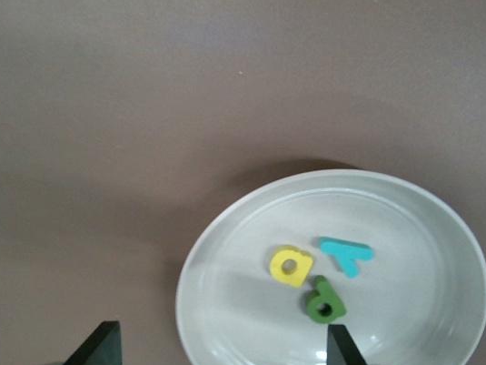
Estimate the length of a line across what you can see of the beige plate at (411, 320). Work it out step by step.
Real span ≈ 19.4 cm
Opposite edges: (176, 323), (485, 261)
Span in the image = √((485 - 176)² + (323 - 261)²) = 315 px
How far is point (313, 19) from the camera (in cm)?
19.1
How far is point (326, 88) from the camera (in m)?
0.203
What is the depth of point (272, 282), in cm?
24.2
